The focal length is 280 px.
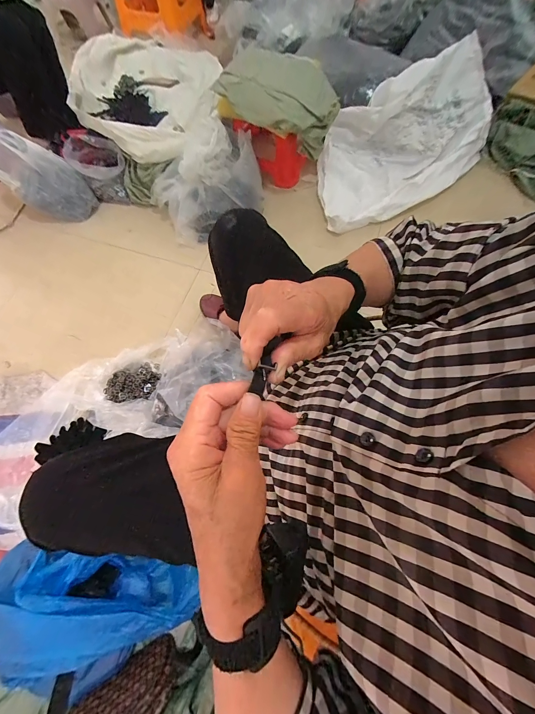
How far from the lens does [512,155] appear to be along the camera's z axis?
45.40 inches

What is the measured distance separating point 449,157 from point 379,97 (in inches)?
14.91

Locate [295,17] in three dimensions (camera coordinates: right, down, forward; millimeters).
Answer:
(136, -1632, 1337)

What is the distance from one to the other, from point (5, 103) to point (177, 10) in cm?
111.8

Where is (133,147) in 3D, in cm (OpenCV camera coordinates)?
(-50.4, -79.1, 104.7)

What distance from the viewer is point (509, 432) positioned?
0.156m

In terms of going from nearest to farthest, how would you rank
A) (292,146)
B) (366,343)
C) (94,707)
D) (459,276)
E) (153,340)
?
1. (459,276)
2. (366,343)
3. (94,707)
4. (153,340)
5. (292,146)

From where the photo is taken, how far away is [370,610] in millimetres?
183

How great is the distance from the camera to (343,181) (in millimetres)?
1210

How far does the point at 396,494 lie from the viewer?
7.43 inches

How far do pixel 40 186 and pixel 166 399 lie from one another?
1.009 meters

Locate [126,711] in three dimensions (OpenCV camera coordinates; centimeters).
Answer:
(-26.6, 66.9, 52.4)

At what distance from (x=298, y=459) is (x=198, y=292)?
2.795 feet

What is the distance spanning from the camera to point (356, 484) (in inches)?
8.20

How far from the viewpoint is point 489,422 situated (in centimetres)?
17.5

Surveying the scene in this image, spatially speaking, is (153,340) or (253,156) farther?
(253,156)

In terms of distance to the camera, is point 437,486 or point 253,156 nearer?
point 437,486

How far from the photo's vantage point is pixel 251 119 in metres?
0.975

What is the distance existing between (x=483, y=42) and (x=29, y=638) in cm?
227.4

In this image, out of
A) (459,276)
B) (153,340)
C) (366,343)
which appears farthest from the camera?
(153,340)

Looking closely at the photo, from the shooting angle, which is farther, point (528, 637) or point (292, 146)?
point (292, 146)

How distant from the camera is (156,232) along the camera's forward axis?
1157 millimetres

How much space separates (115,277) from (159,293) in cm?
19.5
